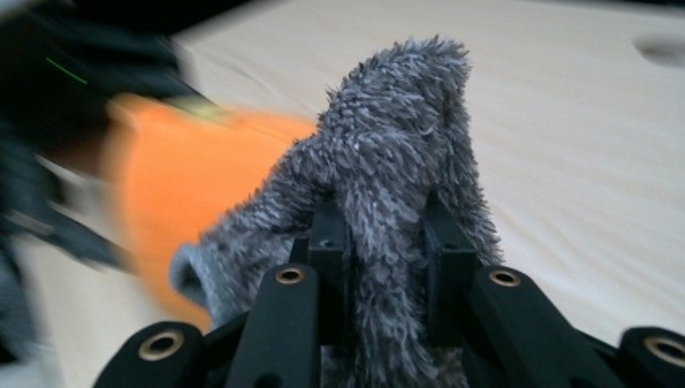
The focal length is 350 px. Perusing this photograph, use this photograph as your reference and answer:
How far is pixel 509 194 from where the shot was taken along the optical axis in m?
0.231

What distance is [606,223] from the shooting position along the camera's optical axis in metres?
0.204

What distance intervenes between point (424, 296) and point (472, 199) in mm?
33

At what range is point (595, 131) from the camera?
10.19 inches

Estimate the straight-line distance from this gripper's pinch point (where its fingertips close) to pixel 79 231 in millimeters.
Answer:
138

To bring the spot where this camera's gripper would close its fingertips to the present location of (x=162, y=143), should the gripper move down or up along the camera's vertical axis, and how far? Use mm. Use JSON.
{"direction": "up", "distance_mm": 25}

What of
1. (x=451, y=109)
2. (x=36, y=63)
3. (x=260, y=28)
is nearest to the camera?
(x=451, y=109)

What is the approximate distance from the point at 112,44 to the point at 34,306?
0.574 feet

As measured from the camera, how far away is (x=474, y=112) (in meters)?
0.298

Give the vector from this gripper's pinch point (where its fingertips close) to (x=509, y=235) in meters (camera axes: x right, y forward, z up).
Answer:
(0.092, 0.097, -0.018)

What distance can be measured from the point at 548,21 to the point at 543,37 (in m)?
0.042

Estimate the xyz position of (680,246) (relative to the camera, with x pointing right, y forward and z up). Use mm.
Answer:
(182, 188, -28)

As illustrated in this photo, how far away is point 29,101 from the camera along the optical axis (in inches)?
6.90

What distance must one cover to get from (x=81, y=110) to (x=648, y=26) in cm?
49.5

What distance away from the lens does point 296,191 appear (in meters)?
0.090

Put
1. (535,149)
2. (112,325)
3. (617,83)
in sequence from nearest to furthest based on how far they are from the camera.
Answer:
(112,325) < (535,149) < (617,83)

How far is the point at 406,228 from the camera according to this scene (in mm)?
81

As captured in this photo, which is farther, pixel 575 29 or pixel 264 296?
pixel 575 29

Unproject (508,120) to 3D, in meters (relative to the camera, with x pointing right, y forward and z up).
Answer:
(0.134, 0.283, 0.059)

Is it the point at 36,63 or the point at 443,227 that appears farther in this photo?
the point at 36,63

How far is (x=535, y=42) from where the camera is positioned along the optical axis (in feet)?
1.195

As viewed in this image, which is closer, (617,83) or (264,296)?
(264,296)

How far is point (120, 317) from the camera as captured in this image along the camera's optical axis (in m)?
0.211

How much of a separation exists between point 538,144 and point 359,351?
9.53 inches

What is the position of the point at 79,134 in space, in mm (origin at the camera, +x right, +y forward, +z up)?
(-148, 197, 33)

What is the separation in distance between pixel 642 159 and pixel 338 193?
0.252 m

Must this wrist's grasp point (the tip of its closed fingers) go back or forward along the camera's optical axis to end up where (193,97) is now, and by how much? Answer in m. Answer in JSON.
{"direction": "forward", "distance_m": 0.082}
